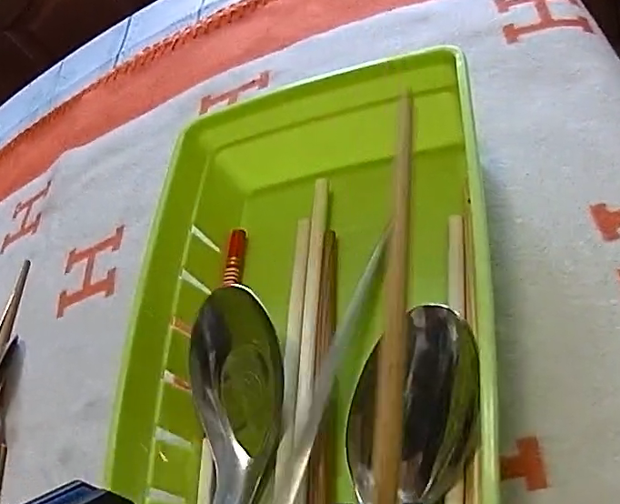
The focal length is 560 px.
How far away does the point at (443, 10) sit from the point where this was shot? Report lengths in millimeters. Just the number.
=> 281
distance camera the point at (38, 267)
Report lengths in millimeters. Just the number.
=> 322
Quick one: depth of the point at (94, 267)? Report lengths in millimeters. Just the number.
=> 291
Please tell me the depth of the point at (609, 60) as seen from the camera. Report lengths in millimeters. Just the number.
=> 218
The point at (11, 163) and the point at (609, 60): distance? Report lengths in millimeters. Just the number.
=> 449
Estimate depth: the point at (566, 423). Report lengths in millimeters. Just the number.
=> 146
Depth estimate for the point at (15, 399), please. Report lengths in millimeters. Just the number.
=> 269
